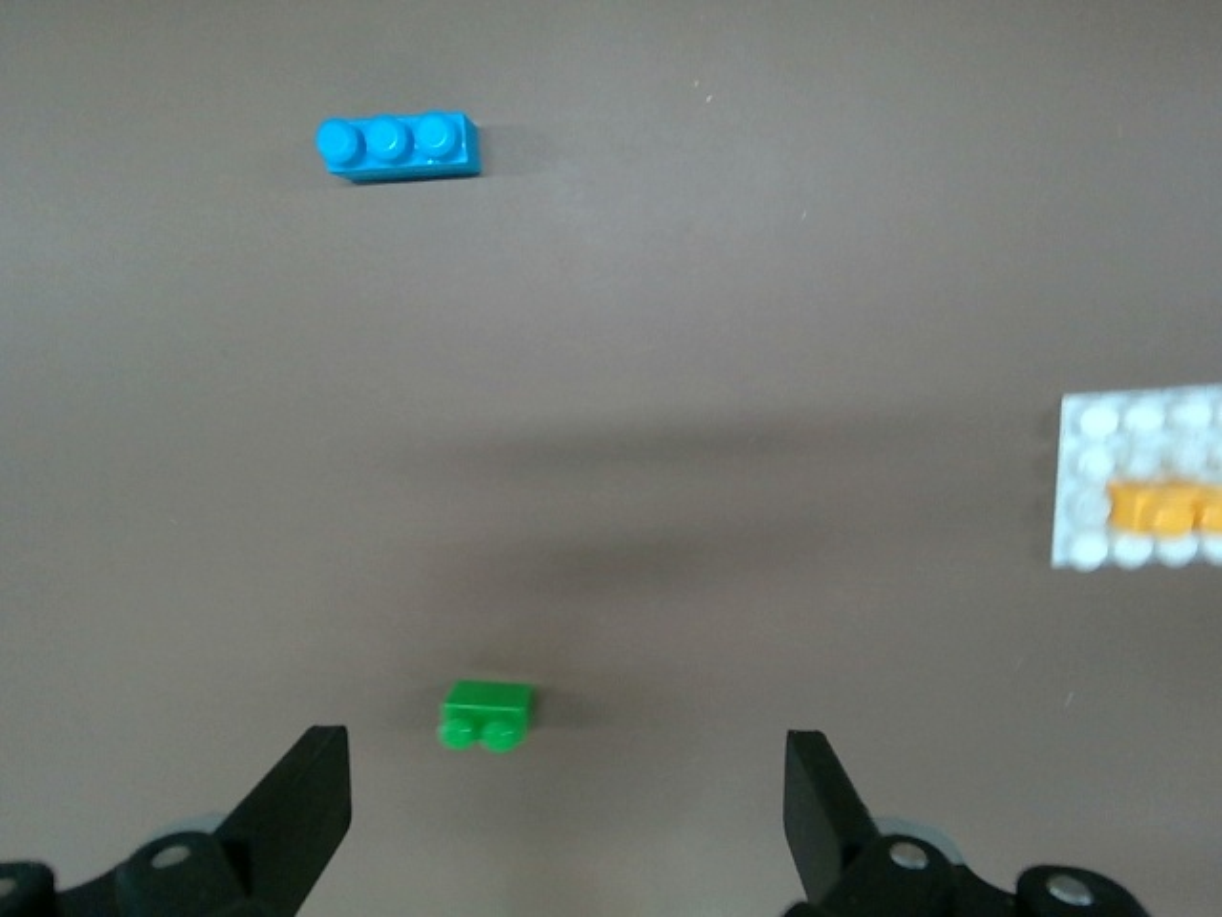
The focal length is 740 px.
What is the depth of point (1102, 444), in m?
0.521
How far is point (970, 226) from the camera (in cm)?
50.4
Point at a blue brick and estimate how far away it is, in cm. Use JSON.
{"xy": [398, 146], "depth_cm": 46.1}
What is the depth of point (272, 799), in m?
0.119
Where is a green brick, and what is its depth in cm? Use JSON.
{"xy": [491, 715], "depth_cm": 56.7}
